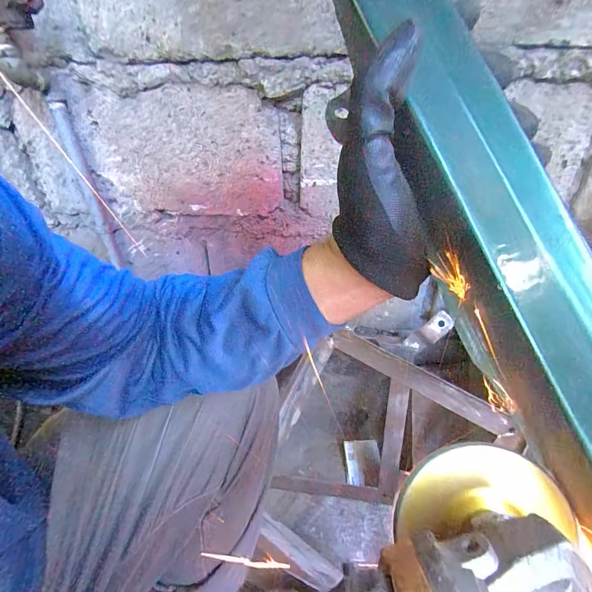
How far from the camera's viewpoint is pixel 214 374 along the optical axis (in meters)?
0.304

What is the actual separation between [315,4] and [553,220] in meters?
0.418

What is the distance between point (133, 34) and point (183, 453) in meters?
0.523

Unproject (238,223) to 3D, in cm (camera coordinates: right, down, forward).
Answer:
(-9.9, -12.6, 58.8)

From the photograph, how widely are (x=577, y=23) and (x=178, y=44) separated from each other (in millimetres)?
492

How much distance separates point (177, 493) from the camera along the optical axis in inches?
13.82

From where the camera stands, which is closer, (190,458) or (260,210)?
(190,458)

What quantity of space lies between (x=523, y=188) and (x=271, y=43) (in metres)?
0.406

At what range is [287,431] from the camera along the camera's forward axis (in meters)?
0.634

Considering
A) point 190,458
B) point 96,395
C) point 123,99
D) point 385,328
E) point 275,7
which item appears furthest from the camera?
point 385,328

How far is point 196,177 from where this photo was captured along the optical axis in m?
0.545

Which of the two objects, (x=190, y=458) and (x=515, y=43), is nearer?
(x=190, y=458)

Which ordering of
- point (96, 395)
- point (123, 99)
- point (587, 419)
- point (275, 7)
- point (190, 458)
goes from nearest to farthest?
point (587, 419), point (96, 395), point (190, 458), point (275, 7), point (123, 99)

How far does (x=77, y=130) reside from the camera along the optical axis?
20.37 inches

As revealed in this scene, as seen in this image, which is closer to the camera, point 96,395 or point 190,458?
point 96,395

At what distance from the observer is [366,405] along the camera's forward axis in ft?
2.654

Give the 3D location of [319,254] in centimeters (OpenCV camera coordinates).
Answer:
(1.7, -3.0, 24.5)

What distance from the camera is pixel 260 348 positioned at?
0.282m

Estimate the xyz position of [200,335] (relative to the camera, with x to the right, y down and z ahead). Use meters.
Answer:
(-0.080, 0.033, 0.286)

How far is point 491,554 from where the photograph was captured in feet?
0.460

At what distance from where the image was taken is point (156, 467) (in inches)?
13.70

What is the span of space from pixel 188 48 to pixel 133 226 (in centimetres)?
29.5

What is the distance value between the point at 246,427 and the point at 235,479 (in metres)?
0.060
